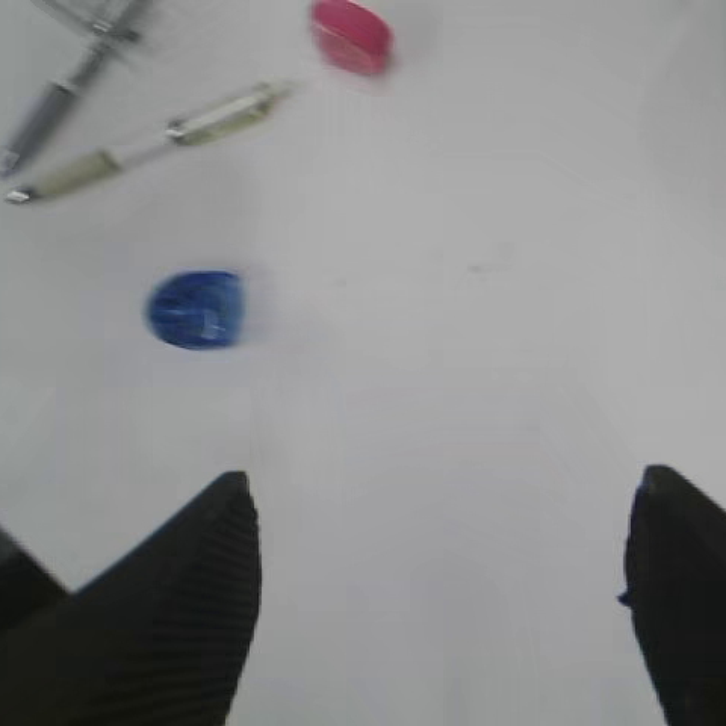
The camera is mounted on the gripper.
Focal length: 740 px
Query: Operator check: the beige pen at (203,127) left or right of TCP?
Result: Going by the photo, left.
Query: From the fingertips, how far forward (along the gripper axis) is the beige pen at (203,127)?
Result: It's 0.288m.
